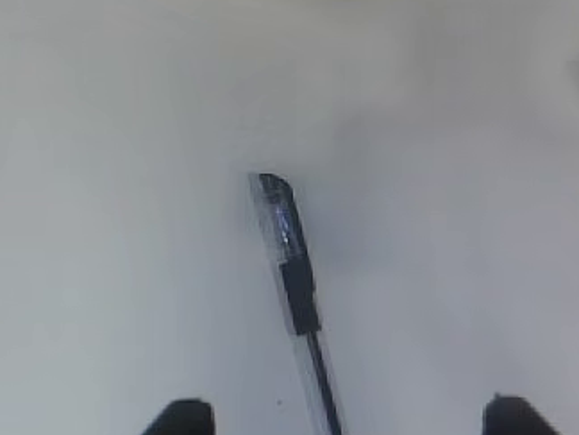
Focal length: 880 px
Input: Is the spot at pixel 242,34 in excess of 0.2 m from the lens?
[A] No
[B] Yes
Output: B
Input: What is the direct line distance between the spot at pixel 376,68 and the spot at pixel 242,34?
[A] 0.132 m
[B] 0.061 m
Output: B
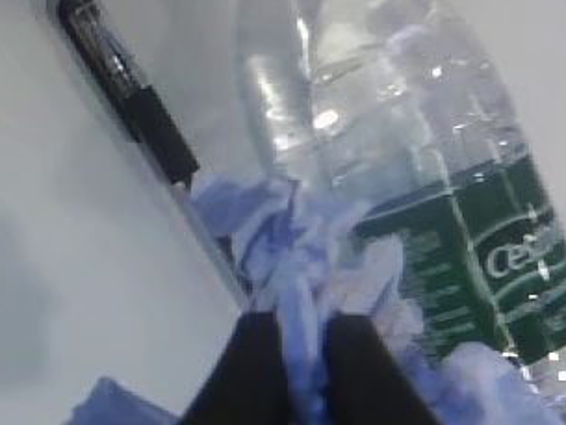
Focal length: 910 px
Input: Is the spot at pixel 244,167 in excess of 0.43 m from the lens?
[A] Yes
[B] No
Output: B
Input: What is the direct line distance between the spot at pixel 244,167 and the spot at pixel 438,23?
[A] 0.167 m
[B] 0.076 m
[C] 0.035 m
Output: B
